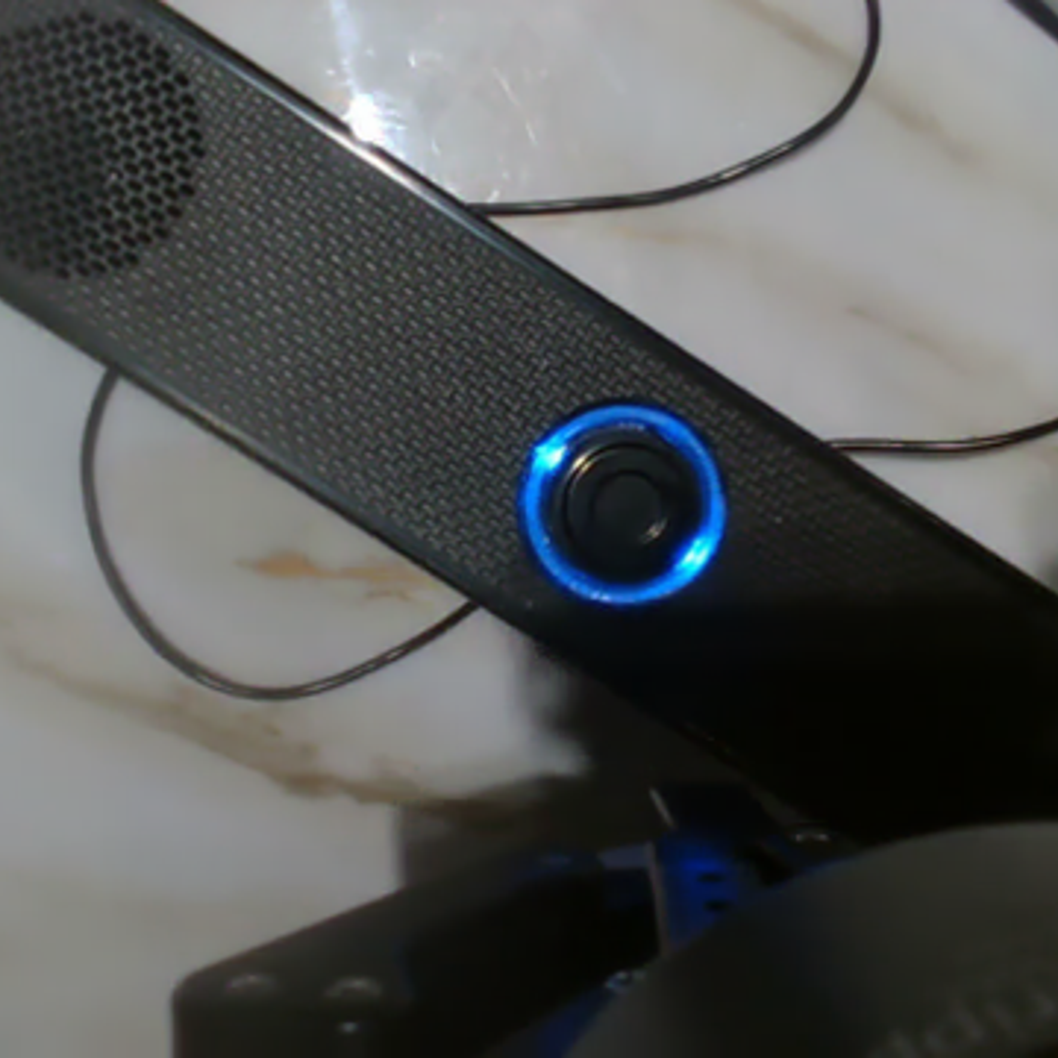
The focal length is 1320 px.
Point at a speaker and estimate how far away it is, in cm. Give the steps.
Position in the image: (66, 142)
Edge pixels: (504, 619), (679, 350)
Apparent size = √((679 − 504)² + (619 − 350)²) = 321 px
Actual size ≈ 5.7 cm
Distance from the camera = focal length × actual size / apparent size = 1320 × 5.7 / 321 = 23.4 cm
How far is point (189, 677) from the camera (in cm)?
29.4
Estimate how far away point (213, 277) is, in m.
0.233
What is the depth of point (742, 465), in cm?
23.7
